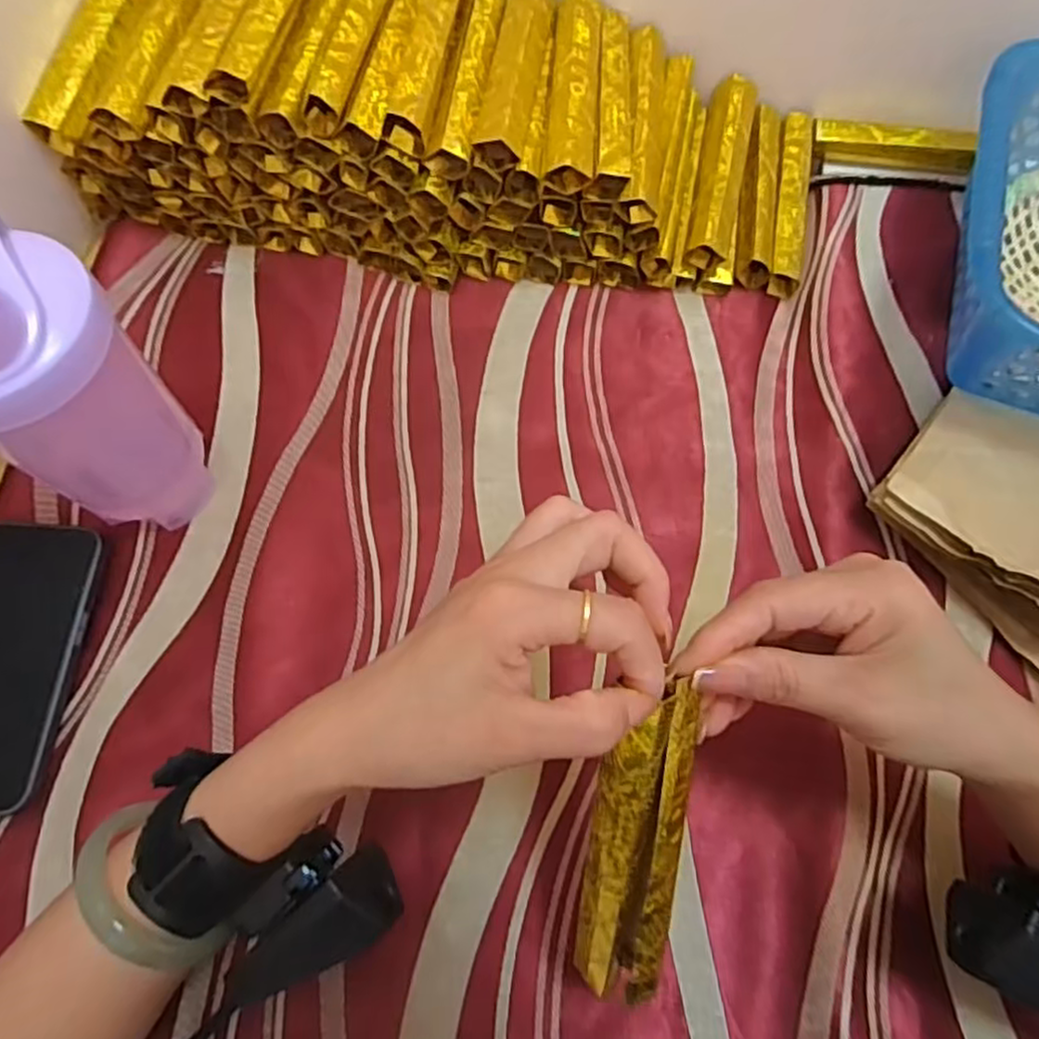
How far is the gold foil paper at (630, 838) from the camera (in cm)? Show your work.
Opposite edges: (682, 678), (628, 1001)
True size ≈ 11.9 cm
Size in pixels = √((682 − 628)² + (1001 − 678)²) = 327 px
Focal length ≈ 700 px
Distance from the camera = focal length × true size / size in pixels = 700 × 11.9 / 327 = 25.5 cm
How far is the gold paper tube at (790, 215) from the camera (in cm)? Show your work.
Opposite edges: (800, 112), (784, 297)
True size ≈ 12.5 cm
Size in pixels = √((800 − 784)² + (297 − 112)²) = 186 px
Distance from the camera = focal length × true size / size in pixels = 700 × 12.5 / 186 = 47.0 cm
